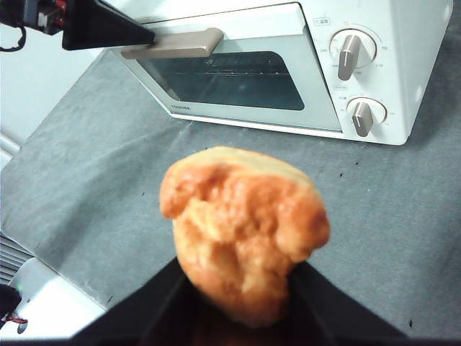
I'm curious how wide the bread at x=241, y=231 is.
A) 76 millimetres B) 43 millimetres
B) 43 millimetres
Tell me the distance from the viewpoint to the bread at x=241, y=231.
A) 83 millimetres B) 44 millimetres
A) 83 millimetres
